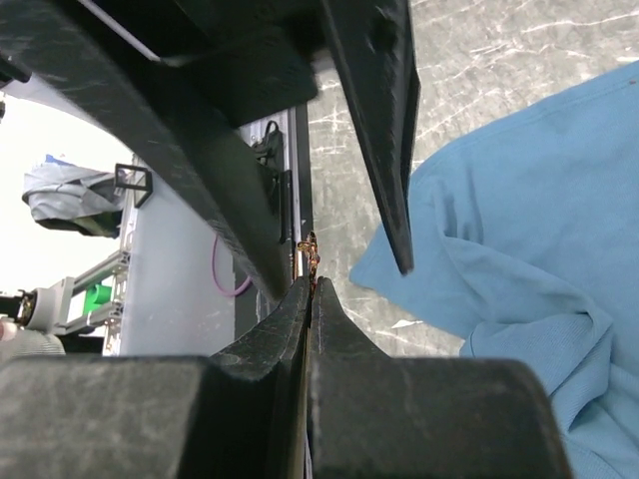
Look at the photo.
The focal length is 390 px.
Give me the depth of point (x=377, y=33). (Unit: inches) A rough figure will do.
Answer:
4 inches.
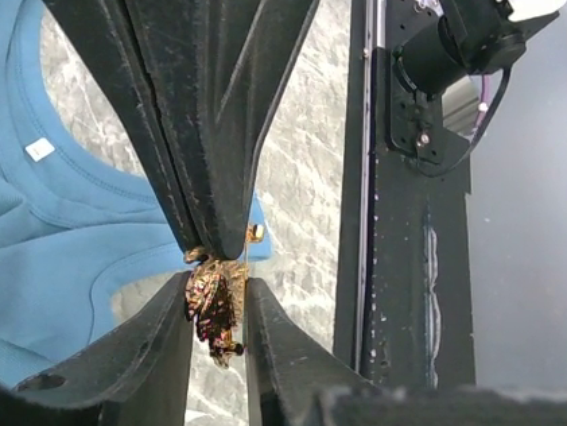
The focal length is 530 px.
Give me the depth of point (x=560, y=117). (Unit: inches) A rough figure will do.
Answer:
28 inches.
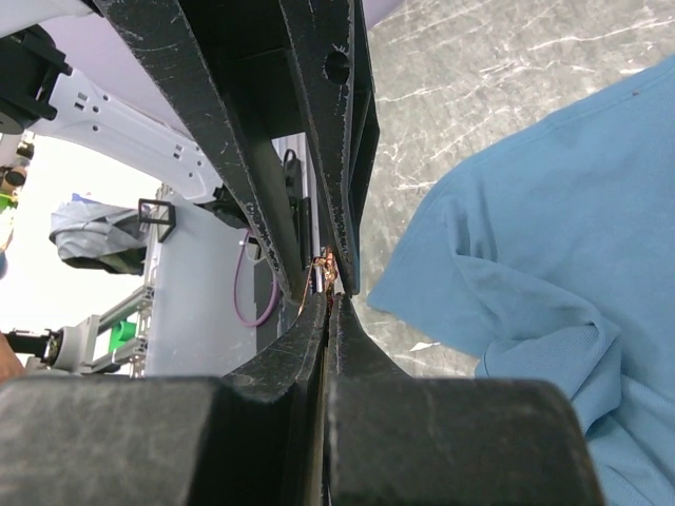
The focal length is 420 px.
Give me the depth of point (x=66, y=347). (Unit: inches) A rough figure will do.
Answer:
40 inches.
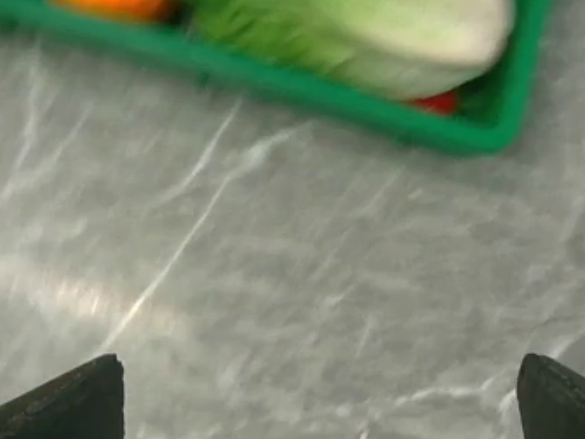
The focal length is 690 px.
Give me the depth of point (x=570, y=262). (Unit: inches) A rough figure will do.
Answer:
16 inches.
